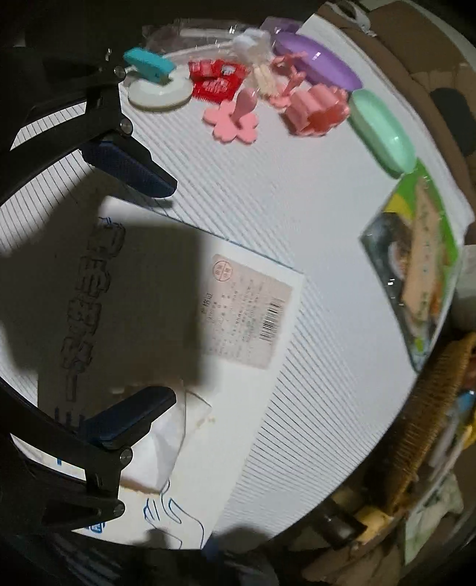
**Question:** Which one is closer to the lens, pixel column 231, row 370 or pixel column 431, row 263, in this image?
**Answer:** pixel column 231, row 370

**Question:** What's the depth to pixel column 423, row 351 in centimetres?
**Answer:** 22.8

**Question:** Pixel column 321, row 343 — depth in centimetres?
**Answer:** 16.3

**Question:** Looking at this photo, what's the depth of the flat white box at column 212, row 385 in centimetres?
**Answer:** 13.3

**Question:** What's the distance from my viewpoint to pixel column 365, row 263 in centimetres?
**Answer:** 18.3

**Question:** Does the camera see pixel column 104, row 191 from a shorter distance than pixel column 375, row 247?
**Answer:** Yep

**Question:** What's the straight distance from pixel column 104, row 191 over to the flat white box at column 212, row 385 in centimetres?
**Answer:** 13.9

